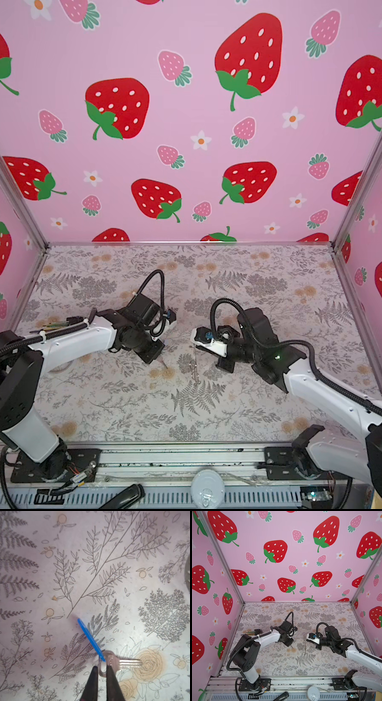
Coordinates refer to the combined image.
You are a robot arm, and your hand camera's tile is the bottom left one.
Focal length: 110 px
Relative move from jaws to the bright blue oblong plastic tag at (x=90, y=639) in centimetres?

1.3 centimetres to the left; 1.0 centimetres up; 2.9 centimetres forward

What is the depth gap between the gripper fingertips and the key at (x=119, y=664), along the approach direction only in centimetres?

2.4 centimetres

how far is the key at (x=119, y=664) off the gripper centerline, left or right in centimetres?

2.1 centimetres to the right

